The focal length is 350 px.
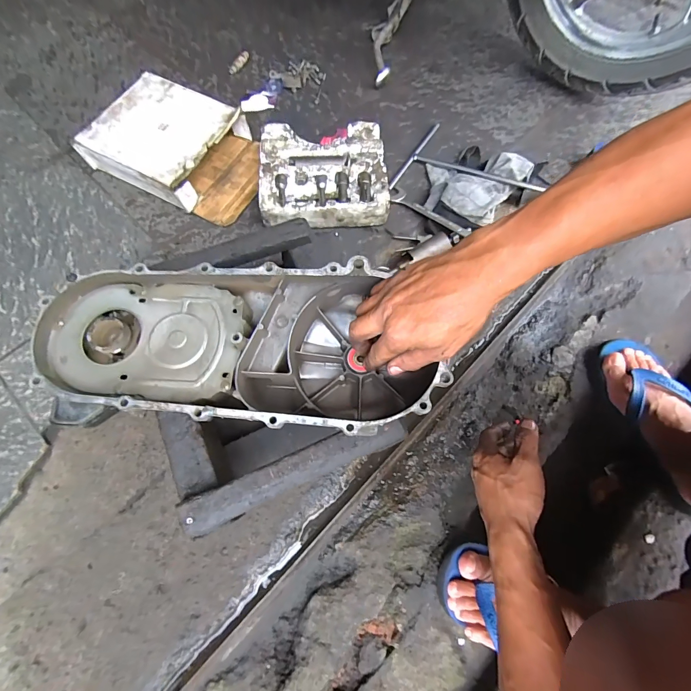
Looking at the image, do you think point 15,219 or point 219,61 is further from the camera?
point 219,61

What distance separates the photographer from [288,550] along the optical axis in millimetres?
459

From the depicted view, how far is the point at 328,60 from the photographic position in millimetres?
759

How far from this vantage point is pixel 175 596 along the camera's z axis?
43.1 centimetres

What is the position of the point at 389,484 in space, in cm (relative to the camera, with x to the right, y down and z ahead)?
(6.3, 20.2, 50.0)

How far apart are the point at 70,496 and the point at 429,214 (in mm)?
688

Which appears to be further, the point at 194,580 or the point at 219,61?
the point at 219,61

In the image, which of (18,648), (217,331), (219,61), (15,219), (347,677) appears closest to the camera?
(217,331)

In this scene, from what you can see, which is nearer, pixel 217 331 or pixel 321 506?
pixel 217 331

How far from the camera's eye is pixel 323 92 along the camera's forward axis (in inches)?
28.68

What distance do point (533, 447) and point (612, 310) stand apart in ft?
1.26

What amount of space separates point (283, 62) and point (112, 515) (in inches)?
36.09

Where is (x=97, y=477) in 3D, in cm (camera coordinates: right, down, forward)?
(-34.0, 18.1, 47.4)

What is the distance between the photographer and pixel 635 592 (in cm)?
46.3

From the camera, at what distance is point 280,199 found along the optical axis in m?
0.59

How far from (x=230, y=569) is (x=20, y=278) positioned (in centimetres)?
56.6

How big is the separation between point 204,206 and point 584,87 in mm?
765

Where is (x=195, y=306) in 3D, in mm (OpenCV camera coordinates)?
(-159, -42, 366)

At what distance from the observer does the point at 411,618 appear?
45.1 centimetres

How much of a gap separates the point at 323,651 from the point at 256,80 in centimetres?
101.1

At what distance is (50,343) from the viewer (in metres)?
0.35

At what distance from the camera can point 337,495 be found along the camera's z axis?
0.49 metres

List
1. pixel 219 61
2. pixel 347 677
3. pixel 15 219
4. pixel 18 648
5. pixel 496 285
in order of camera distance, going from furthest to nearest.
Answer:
pixel 219 61 > pixel 15 219 > pixel 347 677 > pixel 18 648 > pixel 496 285
